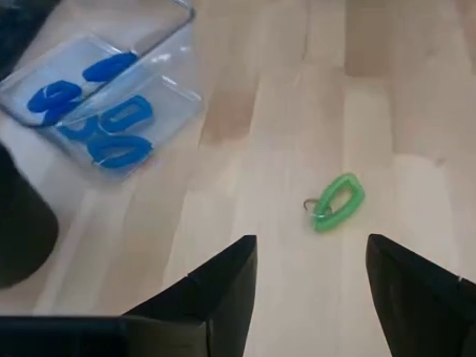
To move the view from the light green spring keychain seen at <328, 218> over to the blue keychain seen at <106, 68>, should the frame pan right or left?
left
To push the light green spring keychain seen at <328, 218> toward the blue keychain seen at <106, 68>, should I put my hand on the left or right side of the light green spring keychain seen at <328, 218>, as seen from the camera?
right
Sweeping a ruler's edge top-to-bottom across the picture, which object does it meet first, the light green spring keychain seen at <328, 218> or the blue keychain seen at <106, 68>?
the blue keychain
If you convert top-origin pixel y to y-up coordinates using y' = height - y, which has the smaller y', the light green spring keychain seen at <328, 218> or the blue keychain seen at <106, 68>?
the light green spring keychain
